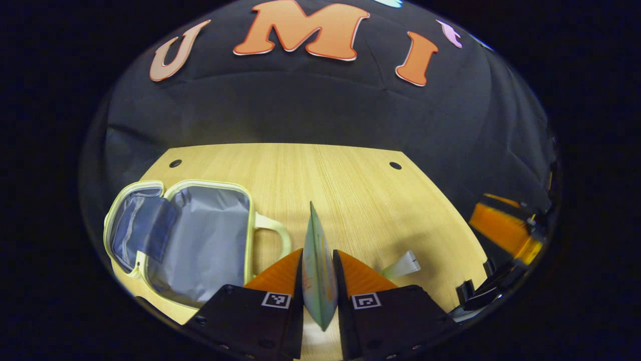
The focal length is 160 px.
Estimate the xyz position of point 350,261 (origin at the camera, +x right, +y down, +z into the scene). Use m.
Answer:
(0.024, 0.069, 0.111)

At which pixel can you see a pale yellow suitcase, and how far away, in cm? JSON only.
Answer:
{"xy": [200, 240], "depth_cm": 24.3}

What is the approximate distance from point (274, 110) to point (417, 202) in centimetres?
58.2

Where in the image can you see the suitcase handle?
(273, 231)

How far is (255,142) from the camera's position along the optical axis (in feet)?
1.810

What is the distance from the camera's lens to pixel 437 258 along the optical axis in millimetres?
278

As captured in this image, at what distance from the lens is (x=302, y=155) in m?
0.550

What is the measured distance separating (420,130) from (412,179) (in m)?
0.286

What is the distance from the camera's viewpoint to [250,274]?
193mm

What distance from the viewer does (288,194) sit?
15.82 inches

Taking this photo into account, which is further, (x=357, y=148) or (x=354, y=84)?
(x=357, y=148)

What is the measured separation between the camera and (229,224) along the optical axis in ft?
0.961

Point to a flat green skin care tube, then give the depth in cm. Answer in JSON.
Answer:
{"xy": [317, 286], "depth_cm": 7.8}

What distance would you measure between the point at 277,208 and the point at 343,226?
158 mm

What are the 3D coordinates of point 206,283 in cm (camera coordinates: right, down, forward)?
(-20.5, 20.3, 17.9)

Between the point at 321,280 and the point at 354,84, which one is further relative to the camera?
the point at 354,84

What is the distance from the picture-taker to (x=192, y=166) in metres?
0.419

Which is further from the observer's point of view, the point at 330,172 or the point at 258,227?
the point at 330,172

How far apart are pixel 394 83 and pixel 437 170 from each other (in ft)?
1.996

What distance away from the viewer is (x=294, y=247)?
0.288m
